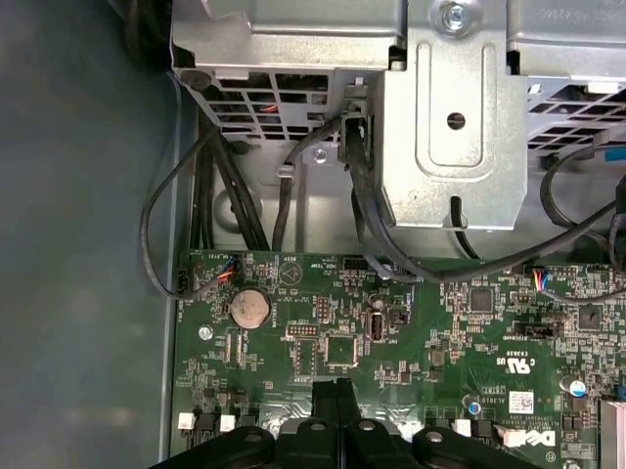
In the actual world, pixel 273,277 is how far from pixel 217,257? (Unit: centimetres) I'd say 3.2 cm.
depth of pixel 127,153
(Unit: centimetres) Around 15.4 cm.
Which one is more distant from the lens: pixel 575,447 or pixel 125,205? It would be pixel 575,447.
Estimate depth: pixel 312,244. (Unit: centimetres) Roughly 22.2 cm from the viewpoint.
